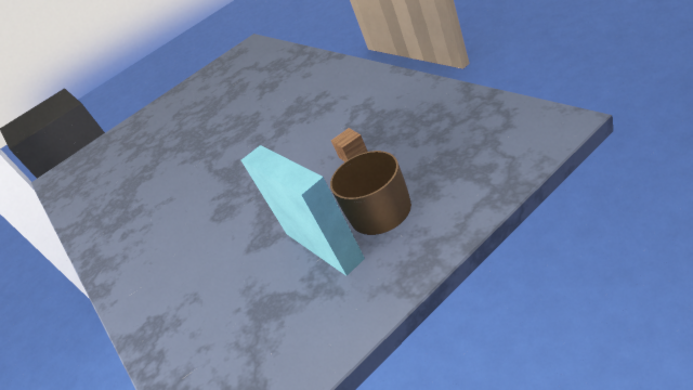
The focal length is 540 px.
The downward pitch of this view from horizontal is 37°.
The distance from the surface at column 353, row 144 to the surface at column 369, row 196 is 19 cm.
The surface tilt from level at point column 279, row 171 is 0°.
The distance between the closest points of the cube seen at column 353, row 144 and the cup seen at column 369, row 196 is 9 cm.
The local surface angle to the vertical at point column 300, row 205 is 0°.
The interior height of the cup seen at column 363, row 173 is 7 cm.
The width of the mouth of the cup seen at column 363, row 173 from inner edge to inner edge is 9 cm.
